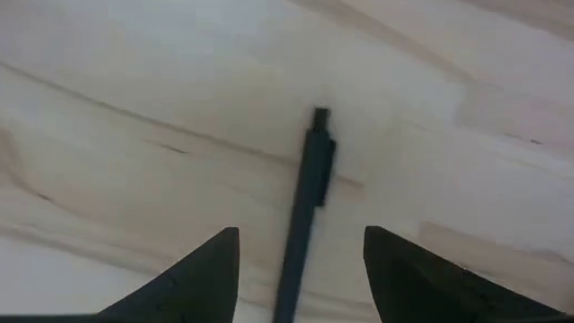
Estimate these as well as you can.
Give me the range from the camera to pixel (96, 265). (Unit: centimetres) Approximately 15.7 centimetres.
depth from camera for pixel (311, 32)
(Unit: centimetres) It's about 14.0 centimetres away.
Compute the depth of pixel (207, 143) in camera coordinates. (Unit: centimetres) It's 14.7 centimetres away.
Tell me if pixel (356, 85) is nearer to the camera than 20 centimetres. Yep
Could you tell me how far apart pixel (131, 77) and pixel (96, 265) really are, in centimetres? Close to 8.6 centimetres.
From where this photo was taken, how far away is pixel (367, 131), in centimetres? 15.0 centimetres, roughly.
